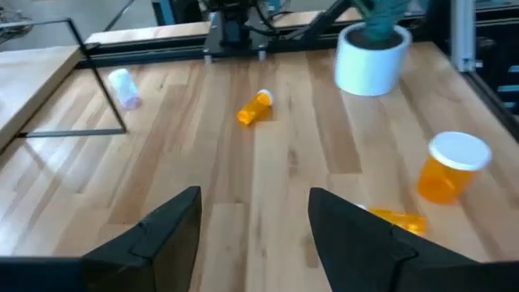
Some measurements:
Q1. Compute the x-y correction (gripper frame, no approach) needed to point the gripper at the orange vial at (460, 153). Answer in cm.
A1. right: 20.2 and down: 3.9

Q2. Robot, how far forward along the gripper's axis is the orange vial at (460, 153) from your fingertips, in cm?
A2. 15.8

